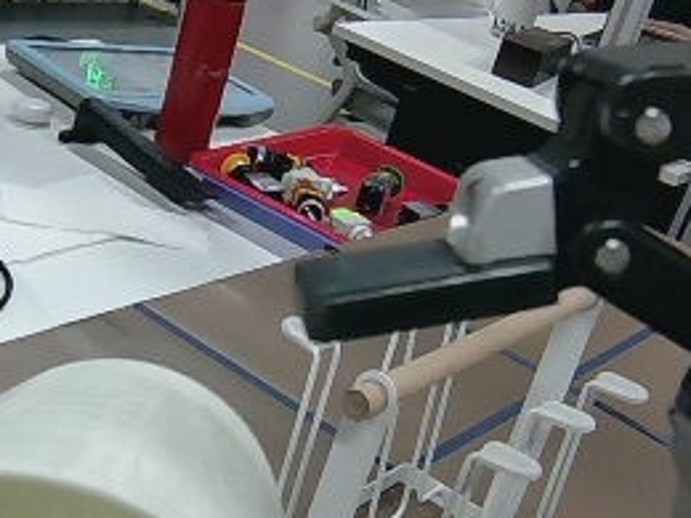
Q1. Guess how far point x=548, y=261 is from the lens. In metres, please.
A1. 0.186 m

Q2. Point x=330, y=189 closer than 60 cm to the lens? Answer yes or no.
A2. No

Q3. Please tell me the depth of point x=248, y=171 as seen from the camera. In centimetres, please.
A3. 134.1 cm

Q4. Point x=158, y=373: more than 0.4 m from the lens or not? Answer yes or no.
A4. No

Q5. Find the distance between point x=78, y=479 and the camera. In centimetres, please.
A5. 14.0 cm

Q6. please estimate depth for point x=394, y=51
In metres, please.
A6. 2.236 m

